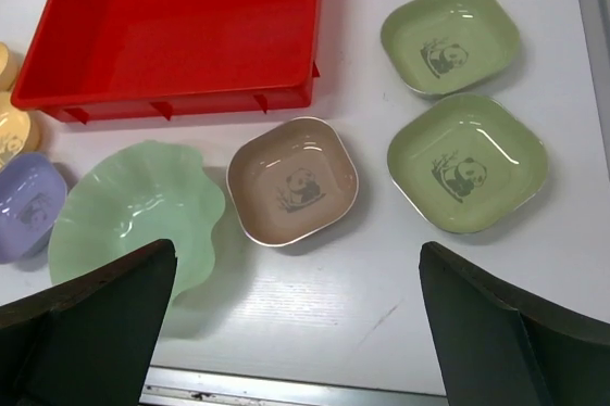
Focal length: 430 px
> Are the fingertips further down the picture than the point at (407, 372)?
no
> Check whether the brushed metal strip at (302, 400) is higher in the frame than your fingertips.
no
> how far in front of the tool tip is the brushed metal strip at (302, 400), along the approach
about 3.8 centimeters
